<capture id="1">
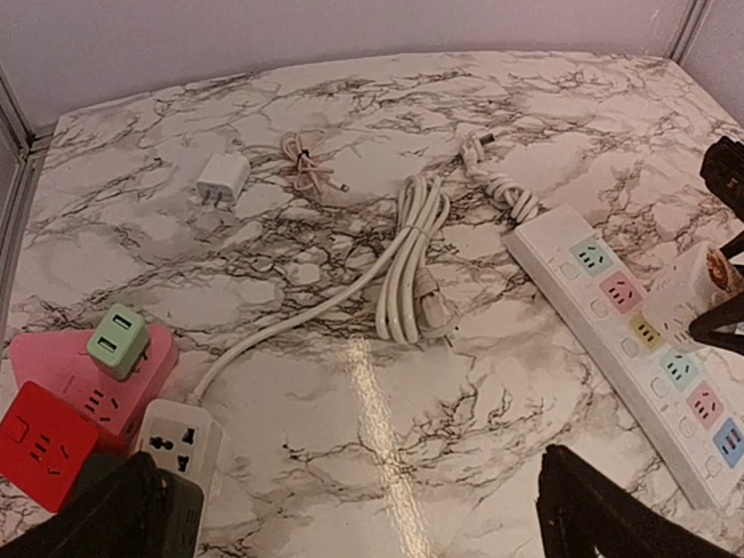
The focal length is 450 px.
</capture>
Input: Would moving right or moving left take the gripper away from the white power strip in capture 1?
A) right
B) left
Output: B)
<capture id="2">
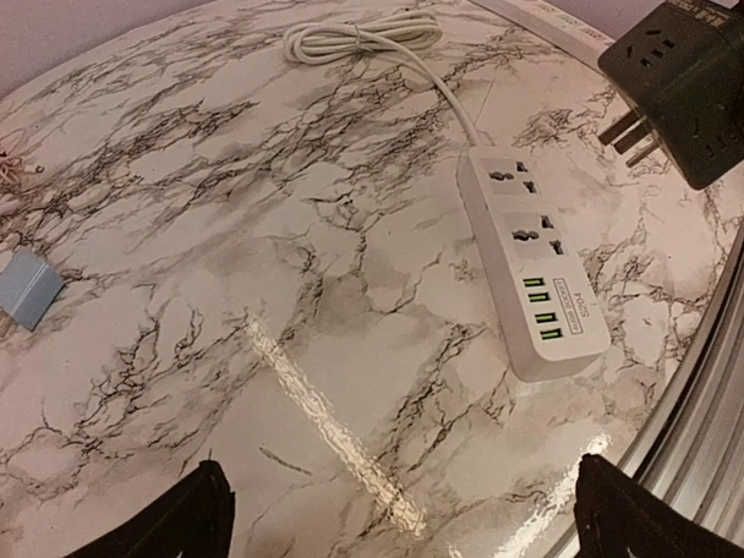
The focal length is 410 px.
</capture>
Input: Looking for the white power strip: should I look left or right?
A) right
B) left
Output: A)
